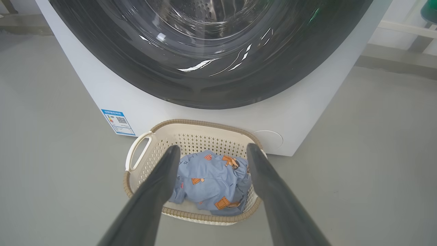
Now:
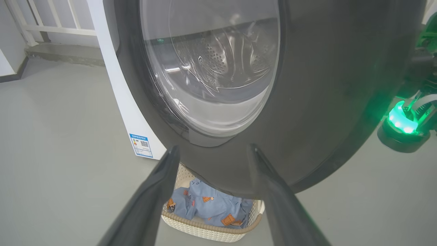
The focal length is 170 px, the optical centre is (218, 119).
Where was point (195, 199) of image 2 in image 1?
[183, 181]
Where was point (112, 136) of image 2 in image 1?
[91, 114]
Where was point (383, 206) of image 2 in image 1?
[397, 174]
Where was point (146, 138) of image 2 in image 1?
[121, 114]
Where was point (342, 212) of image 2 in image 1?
[352, 183]
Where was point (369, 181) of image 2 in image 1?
[382, 147]
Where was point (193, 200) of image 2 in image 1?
[181, 182]
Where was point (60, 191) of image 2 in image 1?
[35, 180]
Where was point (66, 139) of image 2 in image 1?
[39, 121]
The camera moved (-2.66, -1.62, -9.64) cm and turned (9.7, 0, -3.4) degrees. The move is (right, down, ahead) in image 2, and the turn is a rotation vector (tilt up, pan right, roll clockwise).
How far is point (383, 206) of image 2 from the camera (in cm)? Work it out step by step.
Match in image 1: (397, 174)
Lens distortion: too large to triangulate
Depth ≈ 56.0 cm
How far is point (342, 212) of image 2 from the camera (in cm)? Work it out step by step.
Match in image 1: (352, 183)
Lens distortion: small
Without the rotation = (352, 183) rotated by (-9.7, 0, 3.4) degrees = (359, 227)
Parallax in x = 359 - 342 = 17 px
Pixels from centre = 359 - 218 = 141 px
Depth = (focal length * move right - pixels from centre * move ahead) / parallax = (170 * (-2.66) - 141 * (-9.64)) / 17 = (-452.2 - (-1359.24)) / 17 = 907.04 / 17 = 53.4 cm
